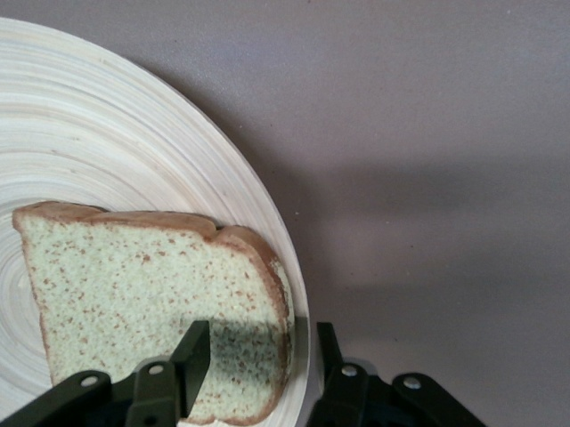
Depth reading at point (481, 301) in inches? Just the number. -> 7.9
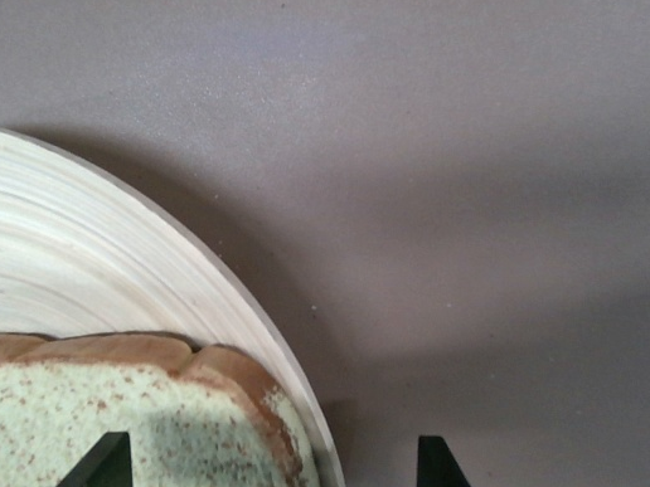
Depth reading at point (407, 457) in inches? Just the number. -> 7.8
